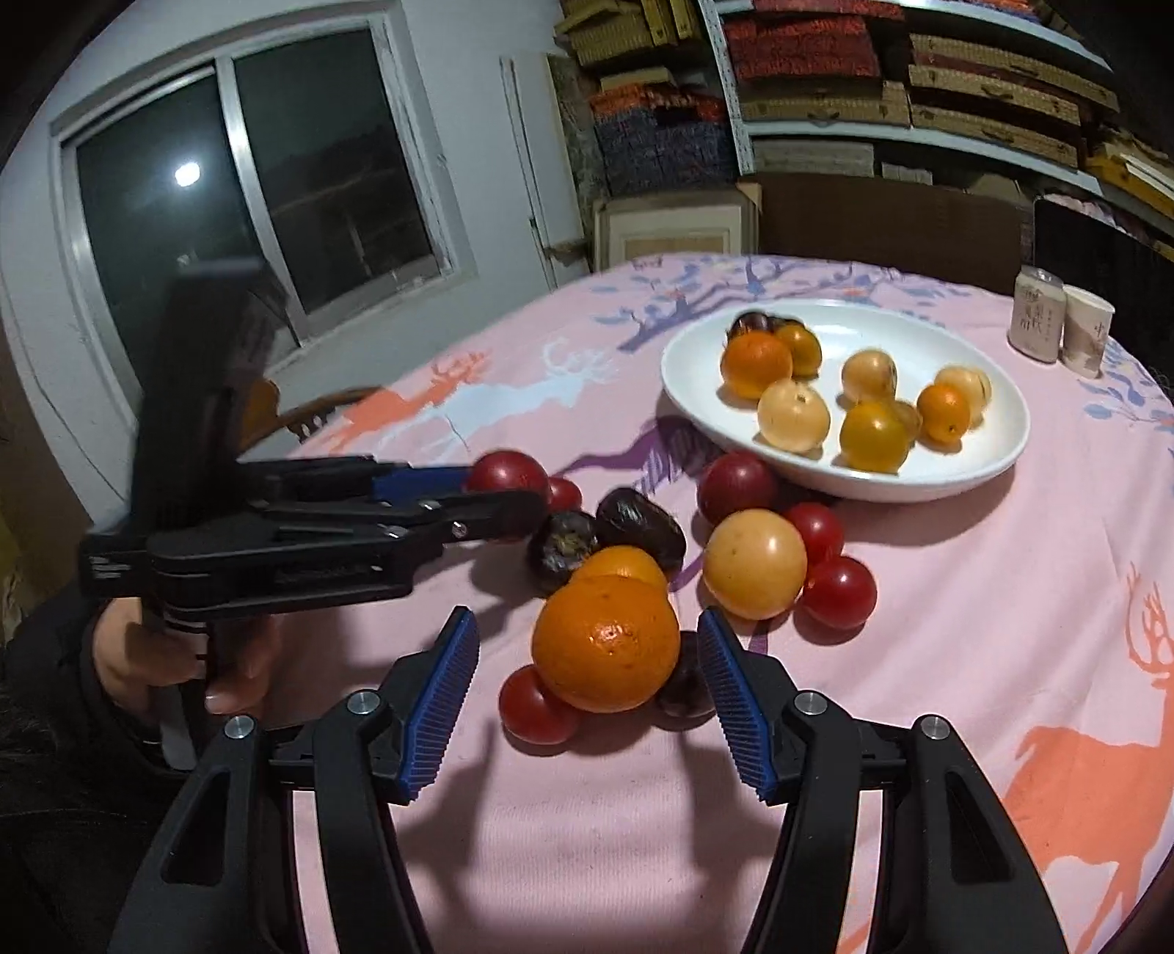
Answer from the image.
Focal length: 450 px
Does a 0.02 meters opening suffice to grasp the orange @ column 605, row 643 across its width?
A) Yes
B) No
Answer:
B)
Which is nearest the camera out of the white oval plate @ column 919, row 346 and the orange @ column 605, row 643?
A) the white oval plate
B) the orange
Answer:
B)
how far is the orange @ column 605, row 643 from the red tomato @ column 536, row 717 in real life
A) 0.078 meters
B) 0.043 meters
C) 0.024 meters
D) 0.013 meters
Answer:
B)
